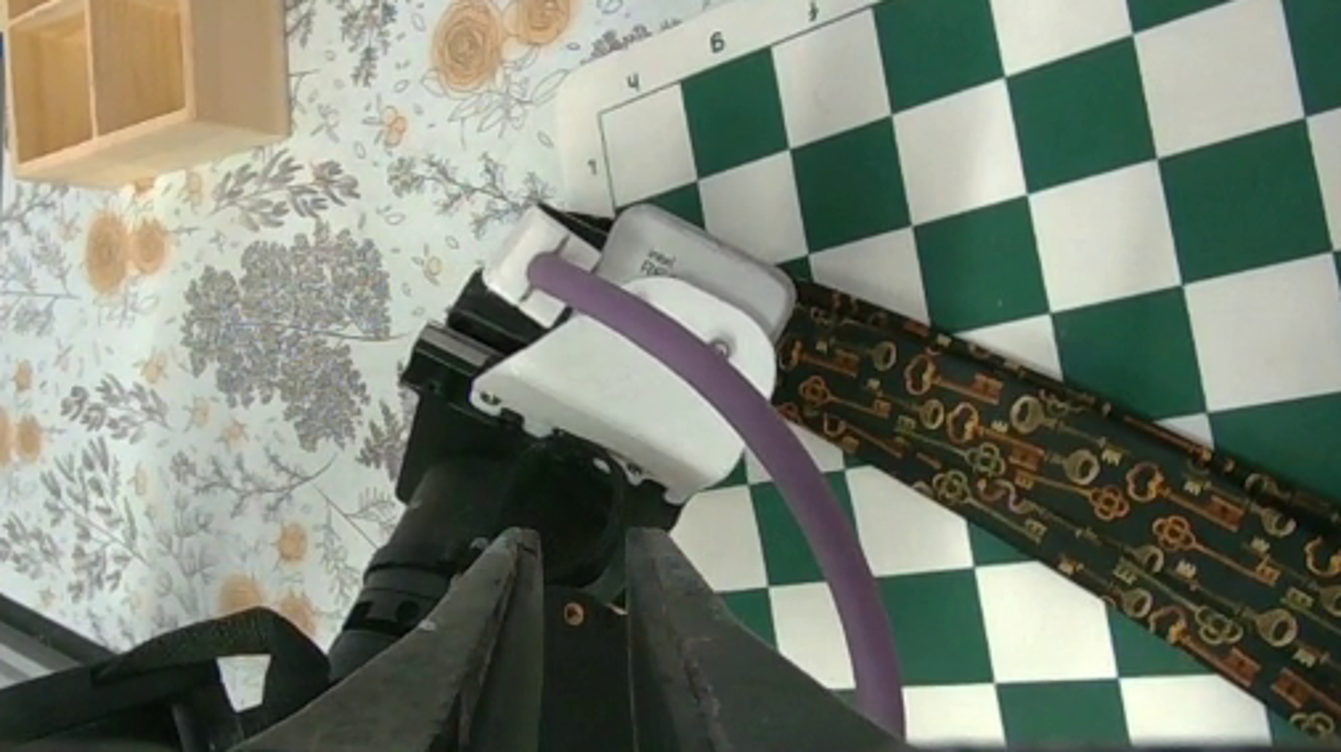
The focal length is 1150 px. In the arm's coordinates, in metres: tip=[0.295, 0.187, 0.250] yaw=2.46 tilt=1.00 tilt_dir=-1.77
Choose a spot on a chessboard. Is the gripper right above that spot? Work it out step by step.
Chessboard: pixel (1228, 123)
Going straight down, the gripper lands at: (1054, 453)
Error right in the image ≈ 0.043 m
Error up in the image ≈ 0.093 m
Image right, in the arm's axes = (cos(yaw), sin(yaw)) = (cos(2.46), sin(2.46)) = (-0.777, 0.630)
Image up, in the arm's axes = (-sin(yaw), cos(yaw)) = (-0.630, -0.777)
Move = error right × image right + error up × image up = 0.043 × (-0.777, 0.630) + 0.093 × (-0.630, -0.777) = (-0.092, -0.045) m
New position = tip + move = (0.295, 0.187) + (-0.092, -0.045) = (0.203, 0.142) m
Length of the move = √((-0.092)² + (-0.045)²) = 0.102 m
Lined up (within 0.02 m)? 0.102 ≥ 0.02, so no
